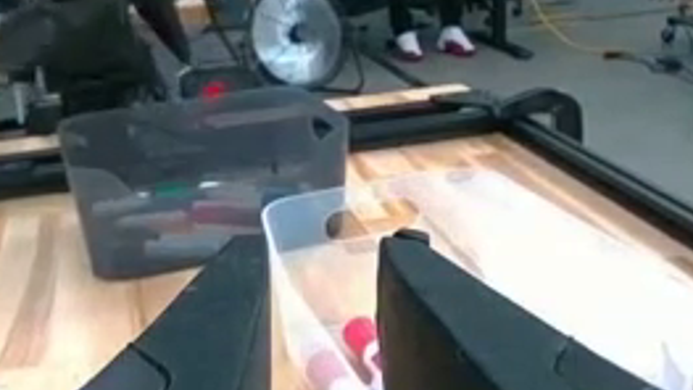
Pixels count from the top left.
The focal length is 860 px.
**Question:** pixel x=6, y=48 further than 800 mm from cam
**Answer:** no

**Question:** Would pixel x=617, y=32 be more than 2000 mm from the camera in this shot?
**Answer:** yes

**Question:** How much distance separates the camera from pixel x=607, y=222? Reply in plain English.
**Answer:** 621 mm from the camera.

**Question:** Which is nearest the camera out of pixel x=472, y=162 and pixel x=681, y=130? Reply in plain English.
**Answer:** Closer: pixel x=472, y=162

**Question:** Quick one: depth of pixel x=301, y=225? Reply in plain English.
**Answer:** Somewhere near 572 mm.

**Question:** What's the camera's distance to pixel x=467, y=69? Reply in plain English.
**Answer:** That's 4013 mm.

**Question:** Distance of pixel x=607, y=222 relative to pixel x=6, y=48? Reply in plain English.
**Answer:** 417 mm

